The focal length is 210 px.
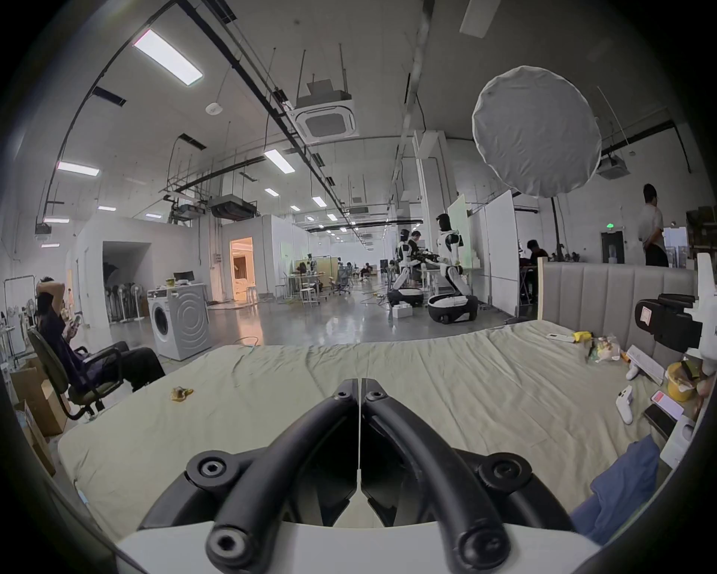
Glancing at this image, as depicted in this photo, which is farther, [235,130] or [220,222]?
[220,222]

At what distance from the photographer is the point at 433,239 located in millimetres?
5441

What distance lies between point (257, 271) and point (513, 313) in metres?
7.127

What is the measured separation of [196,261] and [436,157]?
8757 millimetres

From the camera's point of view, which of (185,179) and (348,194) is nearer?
(185,179)

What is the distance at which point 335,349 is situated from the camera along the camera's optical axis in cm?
100.2

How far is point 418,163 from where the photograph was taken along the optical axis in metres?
5.812

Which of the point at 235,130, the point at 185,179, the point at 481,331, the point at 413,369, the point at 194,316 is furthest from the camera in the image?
the point at 185,179

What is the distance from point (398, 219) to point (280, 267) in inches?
176.58

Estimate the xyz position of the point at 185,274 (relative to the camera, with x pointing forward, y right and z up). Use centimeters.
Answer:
(551.3, -572.5, 45.3)

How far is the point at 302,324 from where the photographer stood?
3.676 meters

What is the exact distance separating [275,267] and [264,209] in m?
2.347

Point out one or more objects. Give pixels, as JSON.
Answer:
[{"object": "small yellow scrap", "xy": [182, 393]}, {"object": "blue shirt", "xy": [620, 493]}]

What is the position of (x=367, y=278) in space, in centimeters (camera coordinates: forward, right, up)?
(702.2, 29.7, 30.5)

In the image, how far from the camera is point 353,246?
746.2cm

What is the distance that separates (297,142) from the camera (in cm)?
399.4

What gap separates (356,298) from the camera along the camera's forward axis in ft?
19.447

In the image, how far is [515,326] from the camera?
990mm
